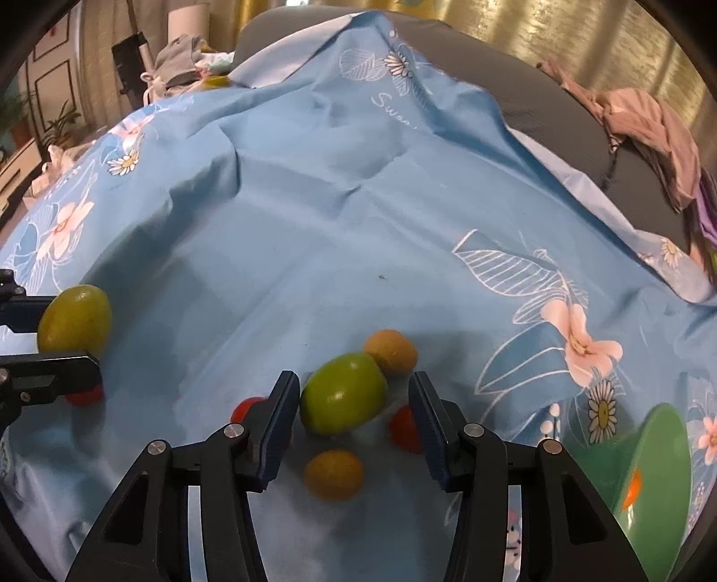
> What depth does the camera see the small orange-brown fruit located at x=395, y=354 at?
13.5 cm
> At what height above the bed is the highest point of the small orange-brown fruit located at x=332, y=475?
1.9 cm
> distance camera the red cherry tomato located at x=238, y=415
10.9 cm
